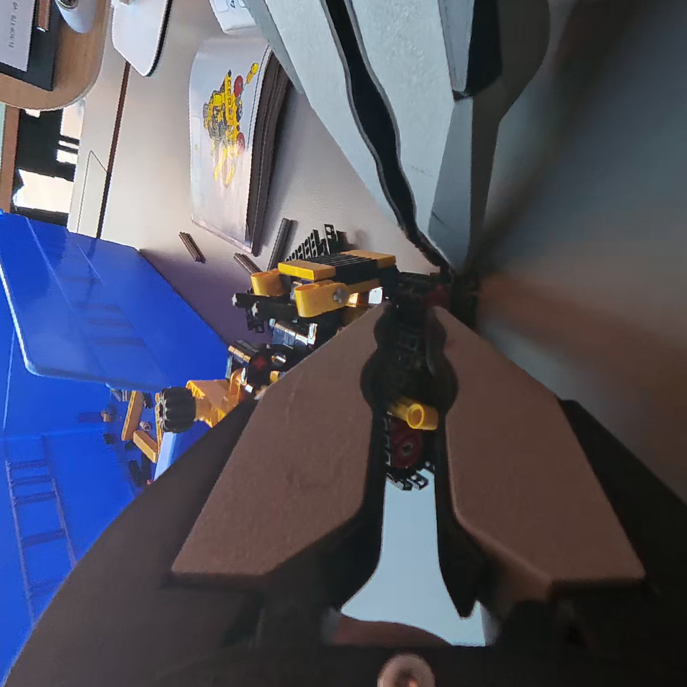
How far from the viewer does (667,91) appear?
110 mm

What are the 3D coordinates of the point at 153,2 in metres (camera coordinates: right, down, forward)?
(-0.151, -0.284, 0.435)

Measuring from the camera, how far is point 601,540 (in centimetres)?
6.3

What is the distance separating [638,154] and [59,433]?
1.712ft

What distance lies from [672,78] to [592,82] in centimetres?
2.2

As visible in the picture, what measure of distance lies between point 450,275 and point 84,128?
64.7cm

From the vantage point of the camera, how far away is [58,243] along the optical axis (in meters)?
0.374

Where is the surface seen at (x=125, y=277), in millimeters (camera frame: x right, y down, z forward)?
(-145, -45, 359)

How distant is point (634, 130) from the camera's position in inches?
4.59

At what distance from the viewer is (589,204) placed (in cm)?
12.6

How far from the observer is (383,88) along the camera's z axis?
115 millimetres

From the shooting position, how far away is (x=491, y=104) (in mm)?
106

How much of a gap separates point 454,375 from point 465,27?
0.067 m

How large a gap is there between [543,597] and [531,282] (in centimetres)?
10.2

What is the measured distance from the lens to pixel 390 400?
14.2cm

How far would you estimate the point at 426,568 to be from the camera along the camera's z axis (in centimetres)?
16.9

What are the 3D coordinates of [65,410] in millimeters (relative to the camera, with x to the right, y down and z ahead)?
(-249, 64, 486)
